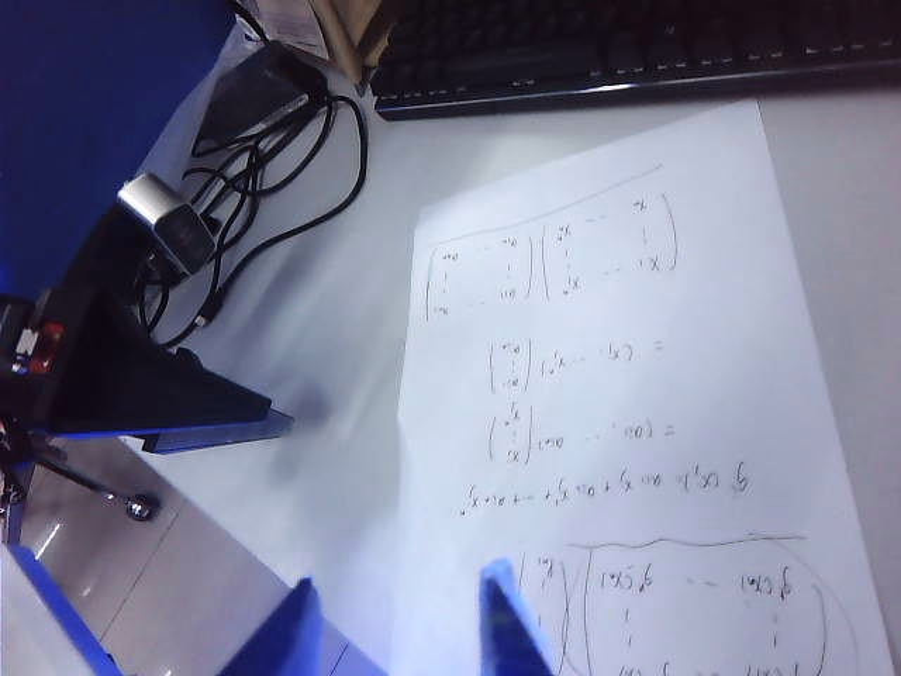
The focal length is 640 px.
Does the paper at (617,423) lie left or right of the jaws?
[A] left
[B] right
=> [B]
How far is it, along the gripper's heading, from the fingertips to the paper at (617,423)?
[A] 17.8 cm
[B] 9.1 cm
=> [A]
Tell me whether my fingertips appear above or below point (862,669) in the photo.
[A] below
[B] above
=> [B]
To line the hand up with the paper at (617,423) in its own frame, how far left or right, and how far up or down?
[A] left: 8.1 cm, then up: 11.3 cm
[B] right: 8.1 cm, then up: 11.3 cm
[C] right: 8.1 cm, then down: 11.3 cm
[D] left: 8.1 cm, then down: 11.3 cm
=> [C]
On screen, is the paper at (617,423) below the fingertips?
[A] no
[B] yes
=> [A]
